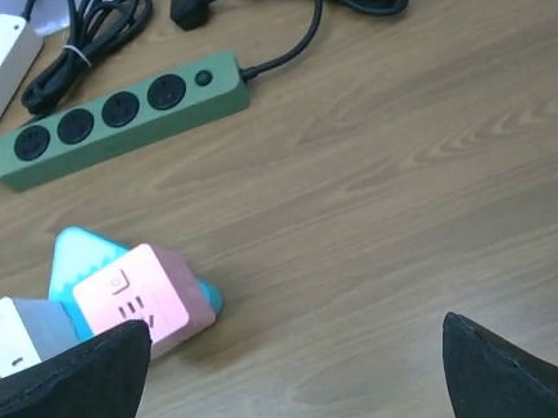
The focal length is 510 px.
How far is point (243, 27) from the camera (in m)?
0.49
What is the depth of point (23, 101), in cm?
47.9
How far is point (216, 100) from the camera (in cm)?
43.6
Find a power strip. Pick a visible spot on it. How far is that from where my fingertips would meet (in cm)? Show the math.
Where the fingertips would meet: at (293, 329), depth: about 14.9 cm
Power strip: at (194, 94), depth: about 43.6 cm
Ahead = object depth - fingertip depth = 43.6 - 14.9 = 28.7 cm
Right of the fingertips: about -9.6 cm
Down from the fingertips: about -16.6 cm
Distance = sqrt(ahead^2 + right^2 + down^2) = sqrt(28.7^2 + (-9.6)^2 + (-16.6)^2) = 34.5 cm
